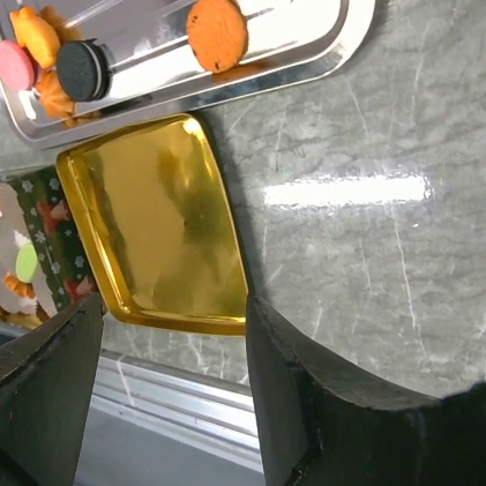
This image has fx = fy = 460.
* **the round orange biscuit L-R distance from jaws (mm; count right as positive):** 21
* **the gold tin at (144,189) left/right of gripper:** left
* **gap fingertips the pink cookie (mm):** 343
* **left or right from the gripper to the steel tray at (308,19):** right
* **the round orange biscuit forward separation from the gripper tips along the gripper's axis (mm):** 197
